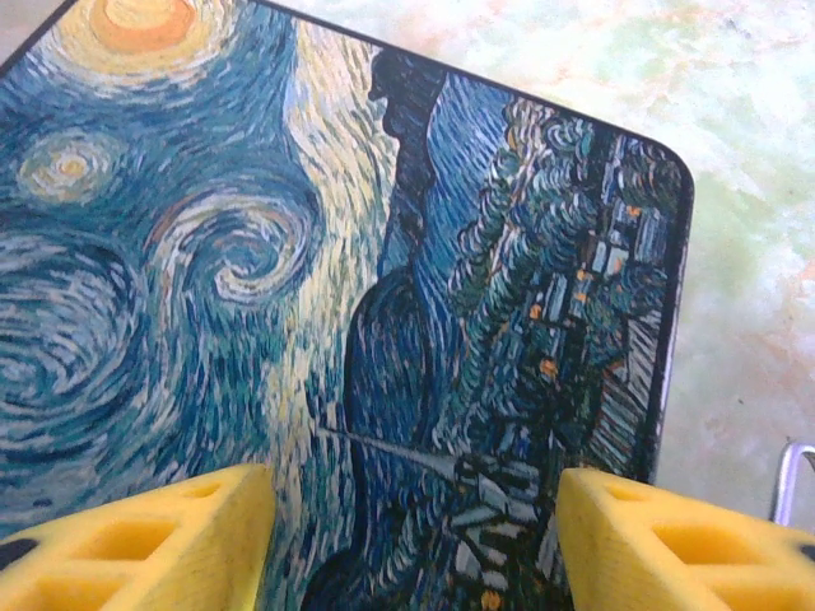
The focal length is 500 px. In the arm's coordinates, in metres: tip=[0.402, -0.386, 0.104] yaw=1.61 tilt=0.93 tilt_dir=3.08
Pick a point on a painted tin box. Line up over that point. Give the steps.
Painted tin box: pixel (320, 281)
Where the gripper would land: (410, 463)
Gap right in the picture ≈ -0.021 m
Gap up in the picture ≈ 0.038 m
Picture right, in the arm's axes = (cos(yaw), sin(yaw)) = (cos(1.61), sin(1.61)) = (-0.039, 0.999)
Picture up, in the arm's axes = (-sin(yaw), cos(yaw)) = (-0.999, -0.039)
Move = gap right × picture right + gap up × picture up = -0.021 × (-0.039, 0.999) + 0.038 × (-0.999, -0.039) = (-0.037, -0.022) m
Target = tip + move = (0.402, -0.386) + (-0.037, -0.022) = (0.365, -0.408) m
Length of the move = √((-0.037)² + (-0.022)²) = 0.043 m
Lined up before the move (within 0.02 m)? 0.043 ≥ 0.02, so no
